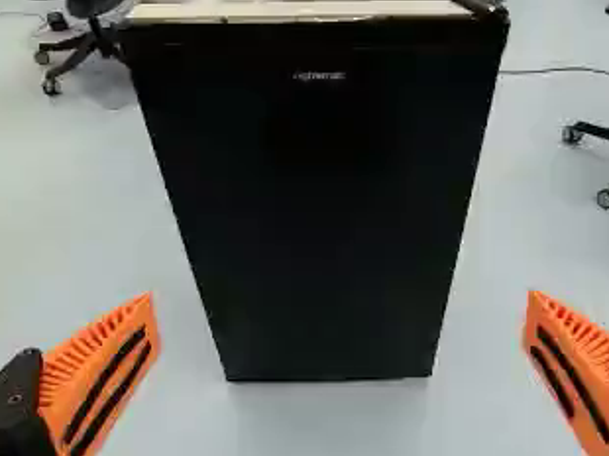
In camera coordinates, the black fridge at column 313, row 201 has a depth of 71.3 centimetres.
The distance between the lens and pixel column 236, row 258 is 80.2 centimetres.
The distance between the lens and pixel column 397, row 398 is 102.4 centimetres.
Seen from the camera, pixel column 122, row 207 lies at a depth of 157.3 centimetres.
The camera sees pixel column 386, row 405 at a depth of 101.4 centimetres.
